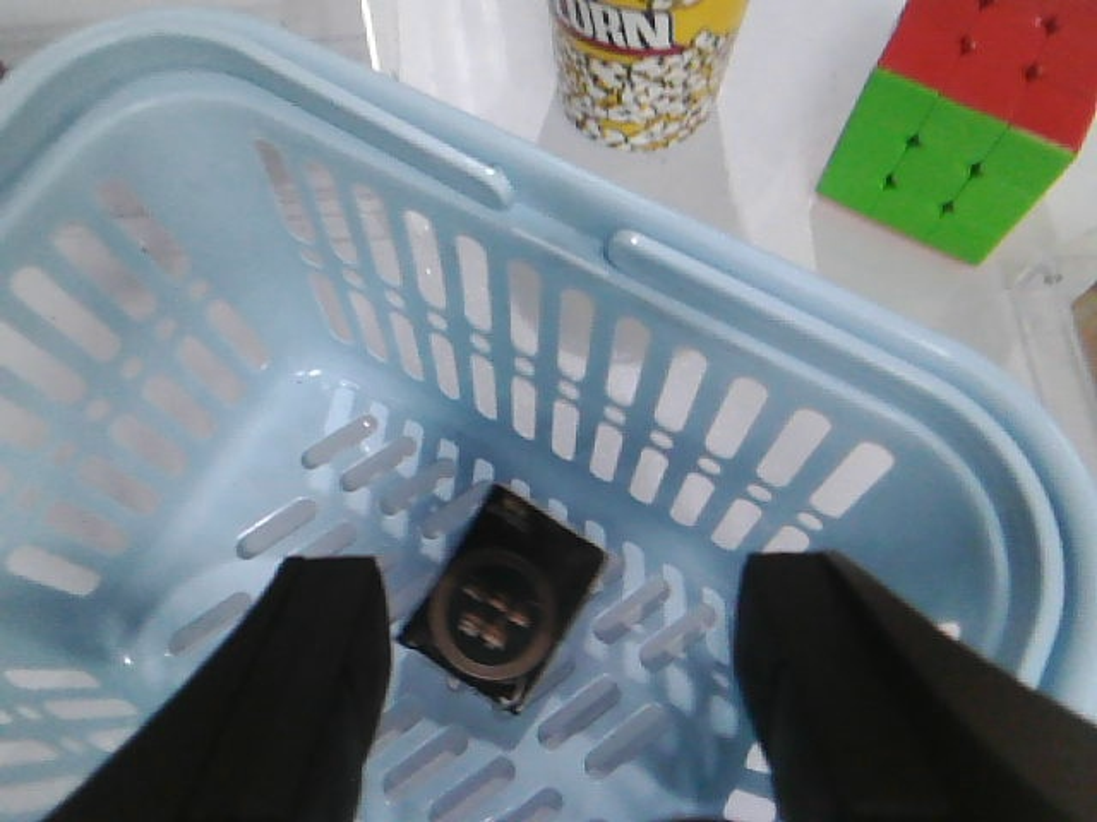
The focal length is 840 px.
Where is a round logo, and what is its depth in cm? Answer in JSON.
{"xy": [501, 613], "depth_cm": 34.0}
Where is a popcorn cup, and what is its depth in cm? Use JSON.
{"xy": [650, 59], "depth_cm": 38.4}
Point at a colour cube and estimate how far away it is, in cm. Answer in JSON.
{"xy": [960, 129], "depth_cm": 36.7}
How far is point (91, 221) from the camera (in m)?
0.259
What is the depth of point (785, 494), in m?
0.285
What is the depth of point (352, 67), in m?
0.237
